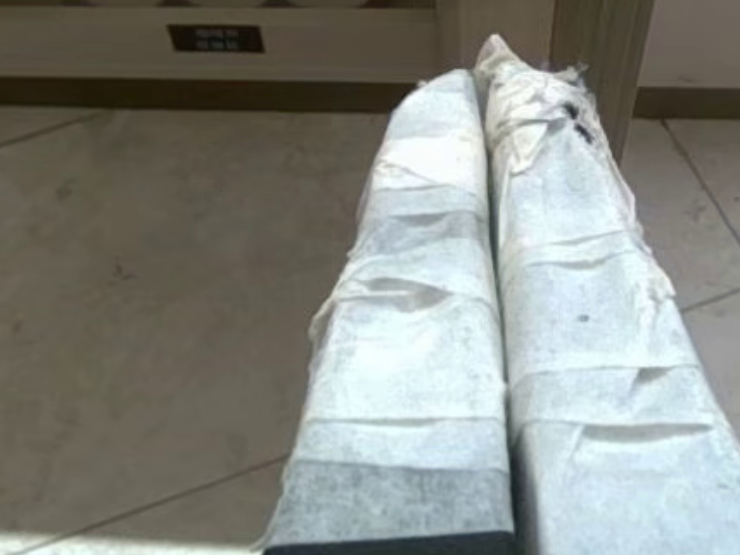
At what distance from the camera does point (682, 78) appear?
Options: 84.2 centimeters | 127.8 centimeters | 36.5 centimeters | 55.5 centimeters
84.2 centimeters
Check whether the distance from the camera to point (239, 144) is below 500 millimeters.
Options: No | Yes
No
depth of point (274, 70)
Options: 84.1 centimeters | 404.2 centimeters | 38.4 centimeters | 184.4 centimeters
84.1 centimeters
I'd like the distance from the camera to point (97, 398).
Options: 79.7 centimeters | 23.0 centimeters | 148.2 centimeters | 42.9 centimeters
79.7 centimeters
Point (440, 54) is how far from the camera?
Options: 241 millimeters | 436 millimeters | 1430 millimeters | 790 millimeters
790 millimeters
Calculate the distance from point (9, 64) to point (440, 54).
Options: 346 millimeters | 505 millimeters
346 millimeters
